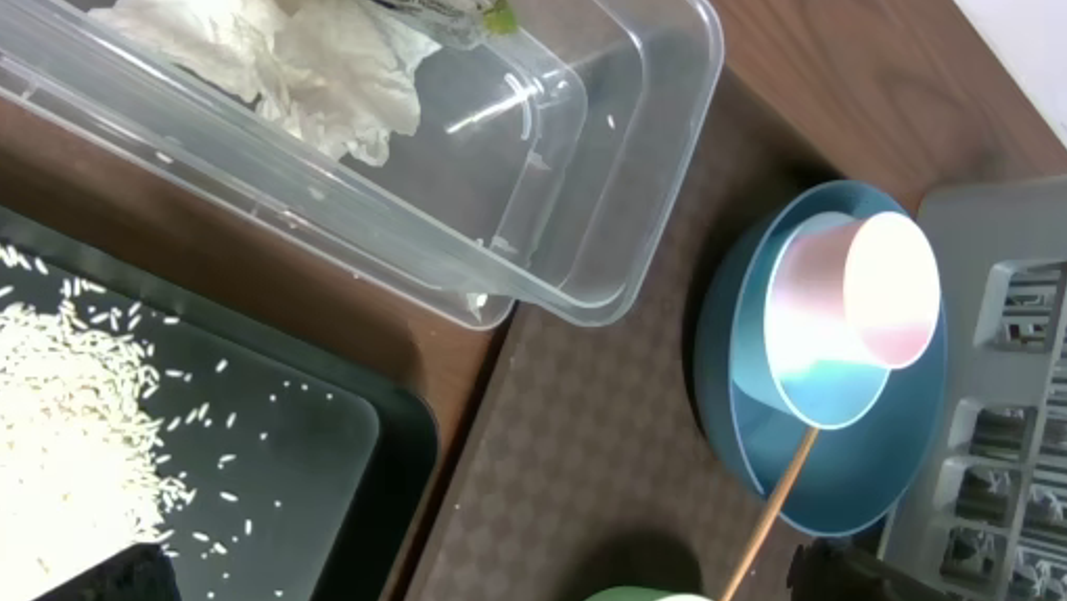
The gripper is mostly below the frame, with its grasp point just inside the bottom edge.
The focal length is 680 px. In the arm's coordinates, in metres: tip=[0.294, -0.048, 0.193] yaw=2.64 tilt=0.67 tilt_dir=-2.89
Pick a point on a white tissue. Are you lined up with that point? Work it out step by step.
White tissue: at (291, 42)
Where the gripper would land, going straight down: (221, 410)
Error right in the picture ≈ 0.016 m
Error up in the picture ≈ 0.134 m
Picture right, in the arm's axes = (cos(yaw), sin(yaw)) = (cos(2.64), sin(2.64)) = (-0.877, 0.481)
Picture up, in the arm's axes = (-sin(yaw), cos(yaw)) = (-0.481, -0.877)
Move = error right · picture right + error up · picture up = 0.016 · (-0.877, 0.481) + 0.134 · (-0.481, -0.877) = (-0.078, -0.110) m
New position = tip + move = (0.294, -0.048) + (-0.078, -0.110) = (0.216, -0.158) m
Length of the move = √((-0.078)² + (-0.110)²) = 0.135 m
Lined up (within 0.02 m)? 0.135 ≥ 0.02, so no
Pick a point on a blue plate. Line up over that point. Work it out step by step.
Blue plate: at (867, 457)
Where the gripper would land, going straight down: (221, 410)
Error right in the picture ≈ 0.384 m
Error up in the picture ≈ -0.046 m
Picture right, in the arm's axes = (cos(yaw), sin(yaw)) = (cos(2.64), sin(2.64)) = (-0.877, 0.481)
Picture up, in the arm's axes = (-sin(yaw), cos(yaw)) = (-0.481, -0.877)
Move = error right · picture right + error up · picture up = 0.384 · (-0.877, 0.481) + (-0.046) · (-0.481, -0.877) = (-0.315, 0.225) m
New position = tip + move = (0.294, -0.048) + (-0.315, 0.225) = (-0.021, 0.177) m
Length of the move = √((-0.315)² + 0.225²) = 0.387 m
Already lined up (within 0.02 m)? 0.387 ≥ 0.02, so no
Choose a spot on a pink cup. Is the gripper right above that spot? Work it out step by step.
Pink cup: at (854, 296)
Where the gripper would land, going straight down: (221, 410)
Error right in the picture ≈ 0.266 m
Error up in the picture ≈ 0.051 m
Picture right, in the arm's axes = (cos(yaw), sin(yaw)) = (cos(2.64), sin(2.64)) = (-0.877, 0.481)
Picture up, in the arm's axes = (-sin(yaw), cos(yaw)) = (-0.481, -0.877)
Move = error right · picture right + error up · picture up = 0.266 · (-0.877, 0.481) + 0.051 · (-0.481, -0.877) = (-0.258, 0.083) m
New position = tip + move = (0.294, -0.048) + (-0.258, 0.083) = (0.036, 0.035) m
Length of the move = √((-0.258)² + 0.083²) = 0.271 m
Lined up (within 0.02 m)? 0.271 ≥ 0.02, so no
